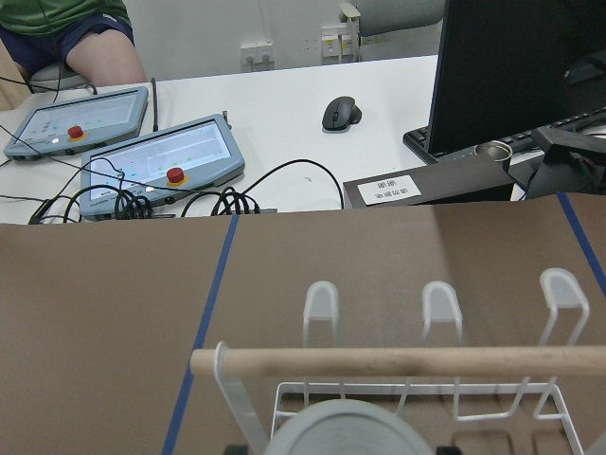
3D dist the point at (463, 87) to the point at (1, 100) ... 1.206 m
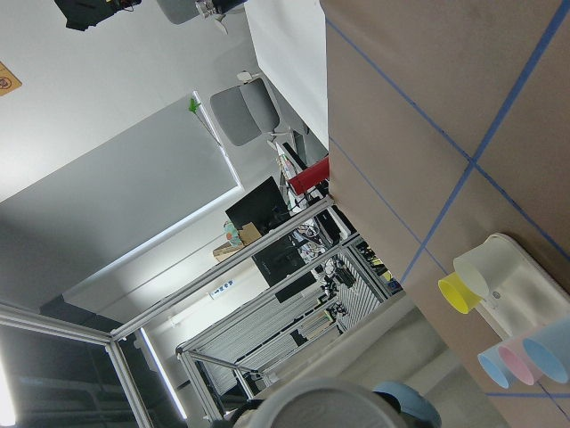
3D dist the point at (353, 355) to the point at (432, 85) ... 1.478 m
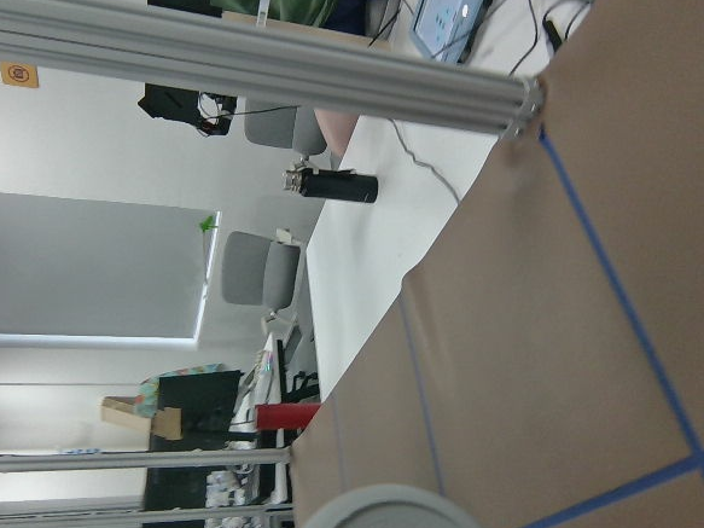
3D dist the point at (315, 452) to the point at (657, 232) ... 1.044 m
